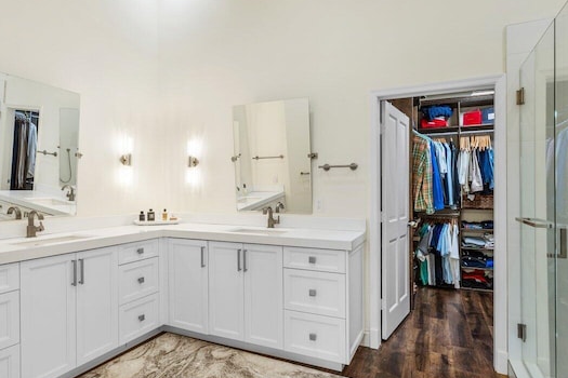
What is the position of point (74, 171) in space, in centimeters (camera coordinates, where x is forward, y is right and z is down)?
(311, -188, -16)

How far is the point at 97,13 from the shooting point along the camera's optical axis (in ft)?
10.9

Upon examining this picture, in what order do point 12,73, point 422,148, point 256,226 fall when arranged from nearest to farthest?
point 12,73 < point 256,226 < point 422,148

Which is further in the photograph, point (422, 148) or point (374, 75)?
point (422, 148)

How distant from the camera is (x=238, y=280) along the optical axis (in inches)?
114

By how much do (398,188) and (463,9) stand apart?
159 centimetres

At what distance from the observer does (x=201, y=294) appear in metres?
3.07

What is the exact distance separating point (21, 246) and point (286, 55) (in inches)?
106

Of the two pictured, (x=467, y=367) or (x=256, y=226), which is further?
(x=256, y=226)

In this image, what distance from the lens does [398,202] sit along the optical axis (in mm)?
3479

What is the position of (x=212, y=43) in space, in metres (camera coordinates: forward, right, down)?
(3.76, -0.77, -1.56)

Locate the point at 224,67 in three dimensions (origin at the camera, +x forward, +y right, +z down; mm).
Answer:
(3704, -630, -1287)

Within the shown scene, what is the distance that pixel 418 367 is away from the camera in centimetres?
267

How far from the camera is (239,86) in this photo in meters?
3.63

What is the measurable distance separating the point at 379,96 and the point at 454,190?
2.55 metres

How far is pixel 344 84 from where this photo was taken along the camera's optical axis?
10.3 feet

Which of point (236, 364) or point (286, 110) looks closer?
point (236, 364)

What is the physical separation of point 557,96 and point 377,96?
1.25 metres

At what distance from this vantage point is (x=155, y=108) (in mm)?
4037

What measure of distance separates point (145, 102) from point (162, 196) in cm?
108

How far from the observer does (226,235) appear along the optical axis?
294cm

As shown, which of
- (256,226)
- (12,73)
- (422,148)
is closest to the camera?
(12,73)

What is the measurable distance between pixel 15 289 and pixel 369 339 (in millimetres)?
2607
